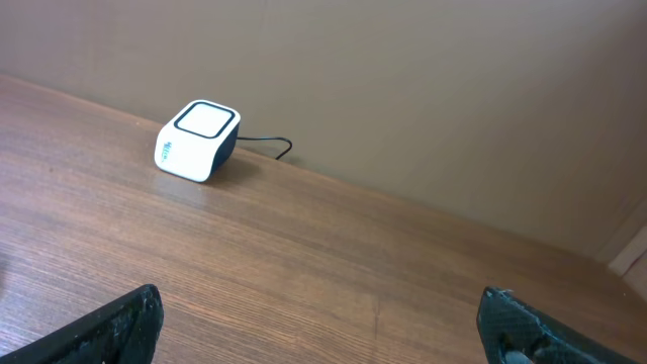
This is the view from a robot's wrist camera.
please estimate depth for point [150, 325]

Point [150, 325] sits about 8.8 cm away.

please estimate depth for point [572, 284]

Point [572, 284] sits about 53.1 cm away.

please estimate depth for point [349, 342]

Point [349, 342] sits about 31.2 cm away.

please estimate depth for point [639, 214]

Point [639, 214] sits about 60.3 cm away.

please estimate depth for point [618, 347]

Point [618, 347] sits about 42.1 cm away.

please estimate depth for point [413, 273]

Point [413, 273] sits about 43.8 cm away.

